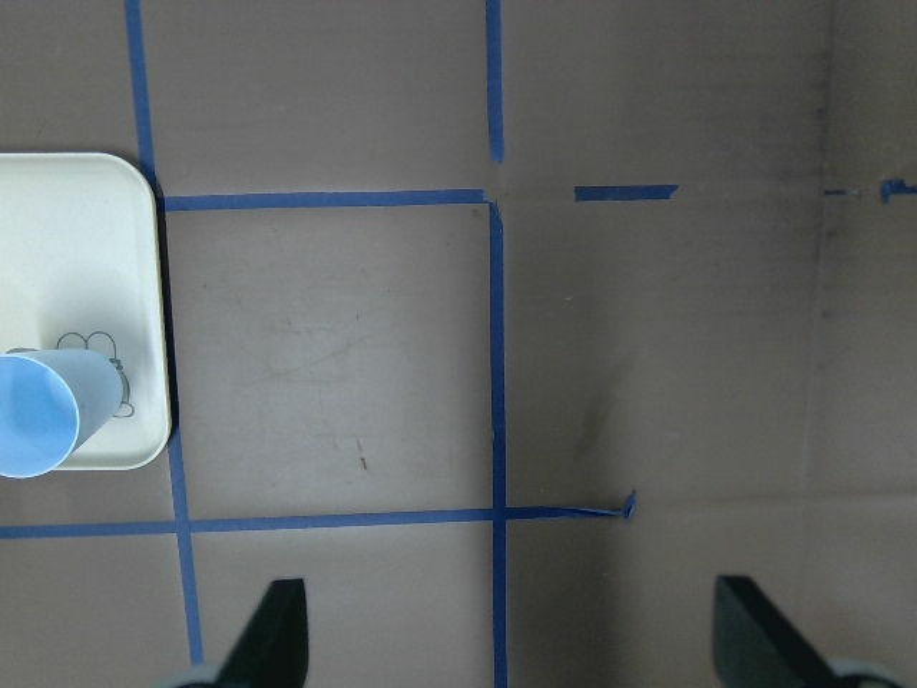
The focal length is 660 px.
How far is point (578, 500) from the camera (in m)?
0.512
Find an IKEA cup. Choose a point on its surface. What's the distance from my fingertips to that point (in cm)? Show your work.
Where the fingertips would meet: at (513, 584), depth ≈ 16.0 cm
IKEA cup: at (36, 419), depth ≈ 44.7 cm
Ahead = object depth - fingertip depth = 44.7 - 16.0 = 28.7 cm
Right of the fingertips ≈ -30.1 cm
Down from the fingertips ≈ -0.7 cm
Total distance = √(ahead² + right² + down²) = √(28.7² + (-30.1)² + (-0.7)²) = 41.6 cm
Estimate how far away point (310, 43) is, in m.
0.446
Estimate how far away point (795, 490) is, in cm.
51.9
